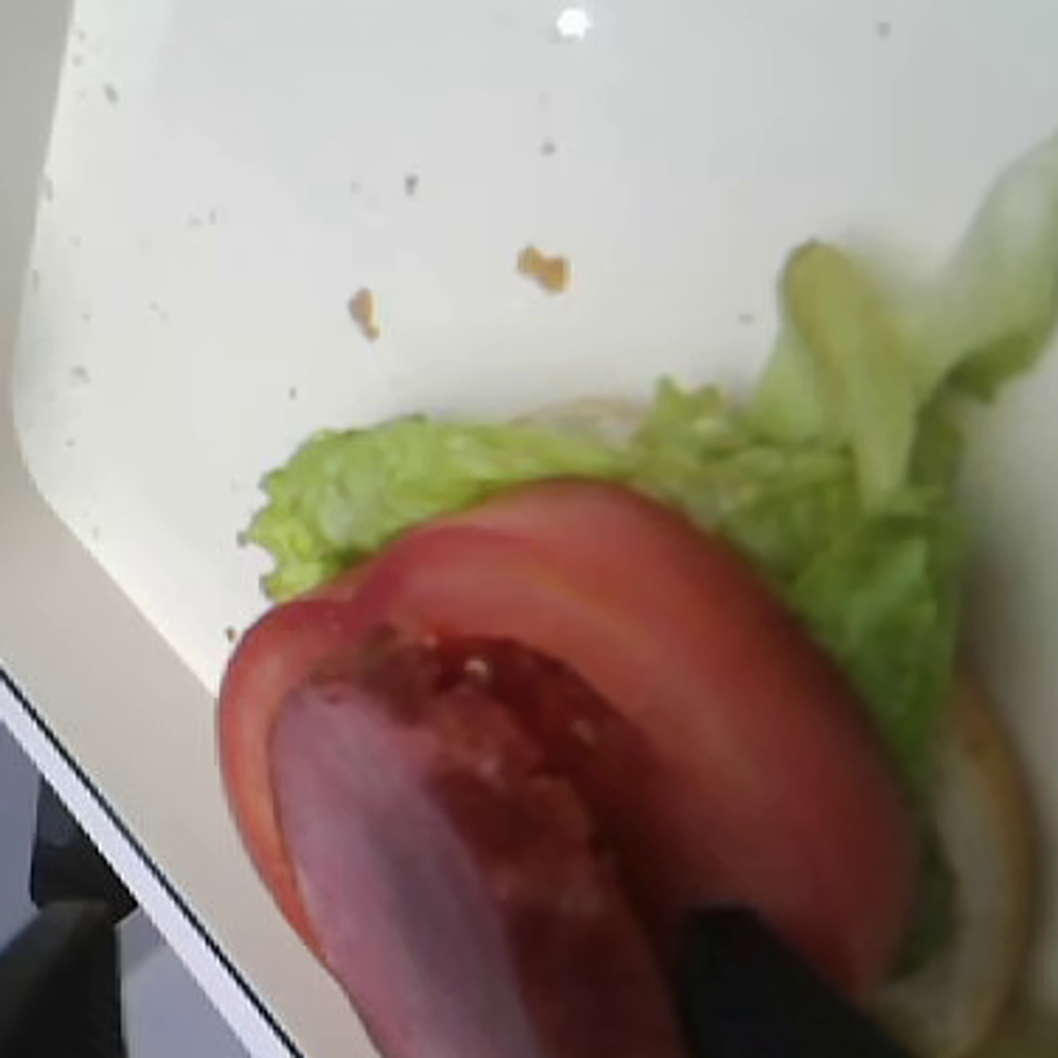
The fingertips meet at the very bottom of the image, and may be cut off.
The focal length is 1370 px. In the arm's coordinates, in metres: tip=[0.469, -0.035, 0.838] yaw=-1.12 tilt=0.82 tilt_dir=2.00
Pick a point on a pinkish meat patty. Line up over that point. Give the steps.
Pinkish meat patty: at (485, 901)
Going straight down, the gripper lands at: (442, 989)
Error right in the picture ~ 0.007 m
Error up in the picture ~ 0.013 m
Picture right, in the arm's axes = (cos(yaw), sin(yaw)) = (cos(-1.12), sin(-1.12)) = (0.436, -0.900)
Picture up, in the arm's axes = (-sin(yaw), cos(yaw)) = (0.900, 0.436)
Move = error right * picture right + error up * picture up = 0.007 * (0.436, -0.900) + 0.013 * (0.900, 0.436) = (0.015, -0.001) m
Target = tip + move = (0.469, -0.035) + (0.015, -0.001) = (0.484, -0.036) m
Length of the move = sqrt(0.015**2 + (-0.001)**2) = 0.015 m
Lined up already (within 0.02 m)? 0.015 < 0.02, so yes
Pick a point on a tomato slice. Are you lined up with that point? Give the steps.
Tomato slice: at (735, 704)
Going straight down, the gripper lands at: (442, 989)
Error right in the picture ~ 0.015 m
Error up in the picture ~ 0.026 m
Picture right, in the arm's axes = (cos(yaw), sin(yaw)) = (cos(-1.12), sin(-1.12)) = (0.436, -0.900)
Picture up, in the arm's axes = (-sin(yaw), cos(yaw)) = (0.900, 0.436)
Move = error right * picture right + error up * picture up = 0.015 * (0.436, -0.900) + 0.026 * (0.900, 0.436) = (0.030, -0.002) m
Target = tip + move = (0.469, -0.035) + (0.030, -0.002) = (0.499, -0.037) m
Length of the move = sqrt(0.030**2 + (-0.002)**2) = 0.030 m
Lined up (within 0.02 m)? 0.030 >= 0.02, so no
